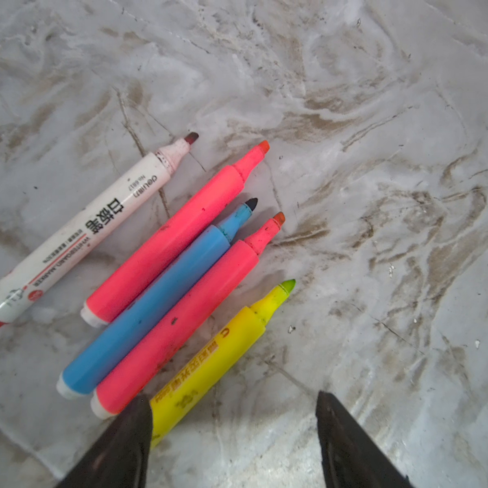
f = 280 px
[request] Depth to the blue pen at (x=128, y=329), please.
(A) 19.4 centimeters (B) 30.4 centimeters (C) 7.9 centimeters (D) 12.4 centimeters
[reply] (D) 12.4 centimeters
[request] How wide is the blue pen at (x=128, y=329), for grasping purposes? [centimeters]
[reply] 1.4 centimeters
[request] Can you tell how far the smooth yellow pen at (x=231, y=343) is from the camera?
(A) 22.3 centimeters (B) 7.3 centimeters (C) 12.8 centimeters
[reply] (C) 12.8 centimeters
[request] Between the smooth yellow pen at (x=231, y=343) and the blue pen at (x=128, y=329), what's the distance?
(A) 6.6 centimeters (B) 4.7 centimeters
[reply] (B) 4.7 centimeters
